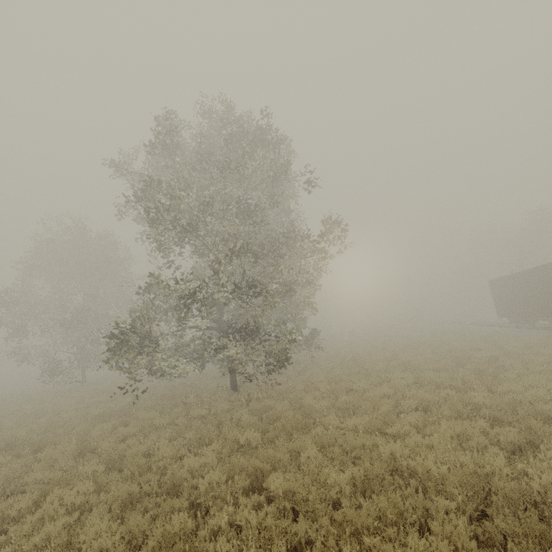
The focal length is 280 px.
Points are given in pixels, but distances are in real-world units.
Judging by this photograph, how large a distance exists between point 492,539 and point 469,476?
89cm

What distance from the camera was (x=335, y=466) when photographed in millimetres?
6141

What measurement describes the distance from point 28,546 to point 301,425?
20.6ft

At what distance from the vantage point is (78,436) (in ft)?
33.7

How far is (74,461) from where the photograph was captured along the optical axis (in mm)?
8359

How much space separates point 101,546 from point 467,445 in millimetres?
7241

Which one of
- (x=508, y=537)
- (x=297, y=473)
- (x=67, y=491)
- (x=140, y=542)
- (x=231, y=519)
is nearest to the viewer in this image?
(x=508, y=537)

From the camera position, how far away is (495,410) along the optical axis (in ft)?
24.5

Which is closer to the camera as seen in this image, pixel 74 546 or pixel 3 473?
pixel 74 546

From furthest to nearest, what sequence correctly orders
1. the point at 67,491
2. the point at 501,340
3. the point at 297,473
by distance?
the point at 501,340 → the point at 67,491 → the point at 297,473

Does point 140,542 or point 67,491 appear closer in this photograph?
point 140,542

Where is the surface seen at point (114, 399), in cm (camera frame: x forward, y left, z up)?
(1819, 1066, -816)

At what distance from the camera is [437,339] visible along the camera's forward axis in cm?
2747

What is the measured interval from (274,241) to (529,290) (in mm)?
21546

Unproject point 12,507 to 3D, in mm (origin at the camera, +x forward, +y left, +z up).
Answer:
(5898, 5631, -4949)

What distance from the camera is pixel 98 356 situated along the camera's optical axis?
25312 millimetres

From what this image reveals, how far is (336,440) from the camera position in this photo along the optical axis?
25.1 ft

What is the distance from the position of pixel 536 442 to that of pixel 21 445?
16.1 metres

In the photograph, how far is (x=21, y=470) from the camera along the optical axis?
7.62m

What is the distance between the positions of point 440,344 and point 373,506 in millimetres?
23033

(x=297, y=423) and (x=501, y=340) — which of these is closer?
(x=297, y=423)
